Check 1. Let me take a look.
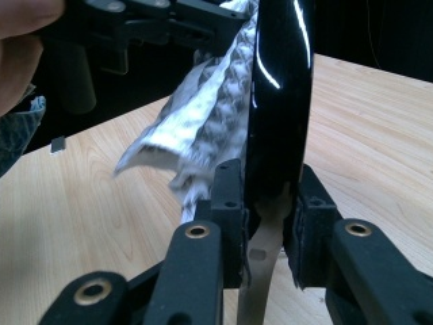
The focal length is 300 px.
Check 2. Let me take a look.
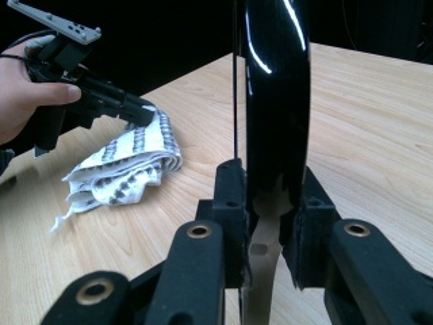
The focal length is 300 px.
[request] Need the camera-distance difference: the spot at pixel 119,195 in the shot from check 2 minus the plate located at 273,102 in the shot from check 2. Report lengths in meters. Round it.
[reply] 0.26 metres.
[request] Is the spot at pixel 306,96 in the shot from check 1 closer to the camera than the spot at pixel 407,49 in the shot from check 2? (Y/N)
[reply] Y.
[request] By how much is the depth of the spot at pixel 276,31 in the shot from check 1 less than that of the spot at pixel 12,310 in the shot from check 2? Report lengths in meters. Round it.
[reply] 0.20 metres.
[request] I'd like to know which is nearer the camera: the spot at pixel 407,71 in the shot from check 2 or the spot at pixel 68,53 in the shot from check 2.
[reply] The spot at pixel 68,53 in the shot from check 2.
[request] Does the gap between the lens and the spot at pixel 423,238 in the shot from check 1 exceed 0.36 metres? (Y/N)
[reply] N.
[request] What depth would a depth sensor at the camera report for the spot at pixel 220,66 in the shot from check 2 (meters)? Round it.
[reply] 0.58 metres.
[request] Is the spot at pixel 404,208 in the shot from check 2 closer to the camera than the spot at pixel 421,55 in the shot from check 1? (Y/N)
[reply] Y.
